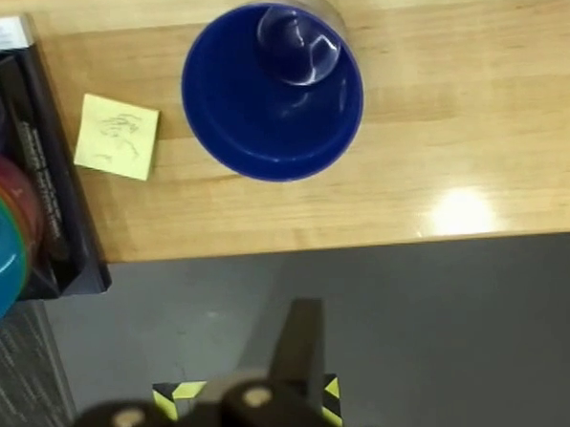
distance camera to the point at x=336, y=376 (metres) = 1.772
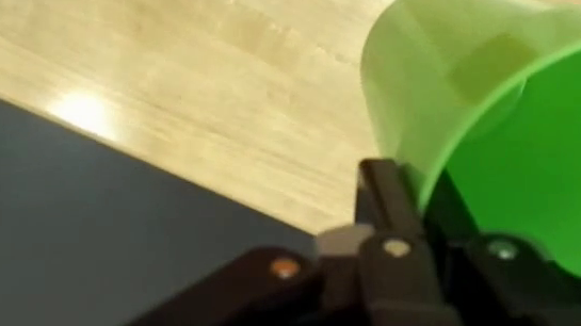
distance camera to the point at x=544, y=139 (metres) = 0.259
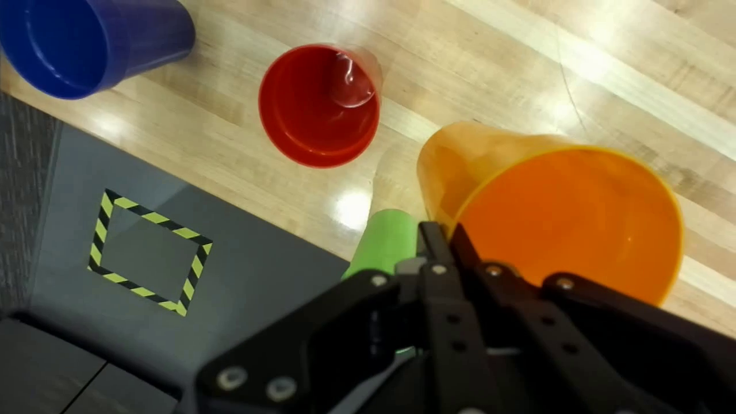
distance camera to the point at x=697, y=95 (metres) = 0.404
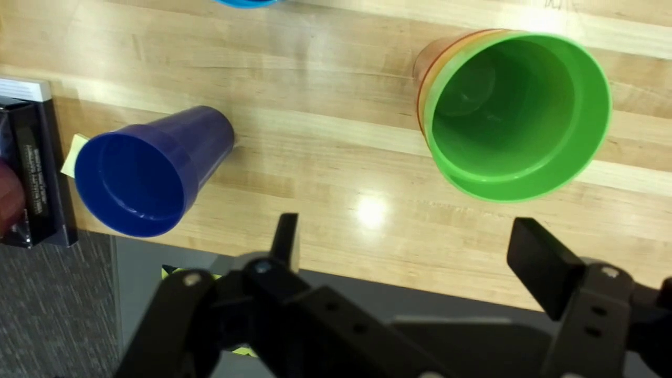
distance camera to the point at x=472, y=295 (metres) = 0.488
